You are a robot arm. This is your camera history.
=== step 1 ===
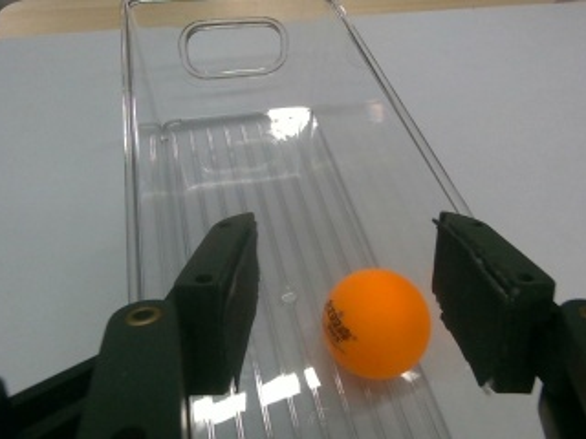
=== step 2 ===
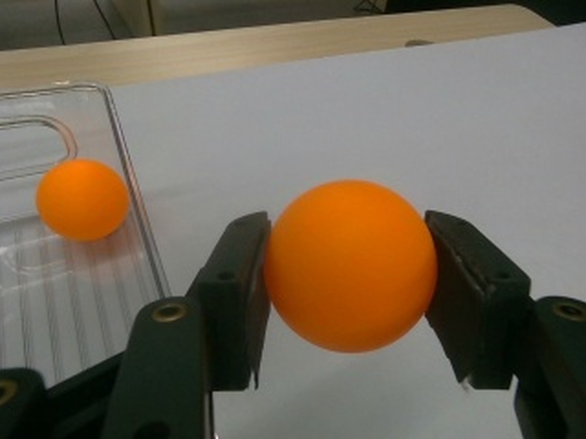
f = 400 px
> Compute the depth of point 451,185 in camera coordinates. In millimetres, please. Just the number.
274
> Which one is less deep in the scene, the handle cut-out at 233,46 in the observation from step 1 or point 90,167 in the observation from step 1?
point 90,167 in the observation from step 1
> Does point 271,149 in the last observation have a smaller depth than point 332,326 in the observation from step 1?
No
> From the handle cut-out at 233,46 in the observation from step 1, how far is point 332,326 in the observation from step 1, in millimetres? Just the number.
221
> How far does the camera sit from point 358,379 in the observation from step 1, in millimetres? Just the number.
163
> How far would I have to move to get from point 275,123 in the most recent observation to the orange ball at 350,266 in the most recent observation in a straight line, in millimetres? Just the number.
237
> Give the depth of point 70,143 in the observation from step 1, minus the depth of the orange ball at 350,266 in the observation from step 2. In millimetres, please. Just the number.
162
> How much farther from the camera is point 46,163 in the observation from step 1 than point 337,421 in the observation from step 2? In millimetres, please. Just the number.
47
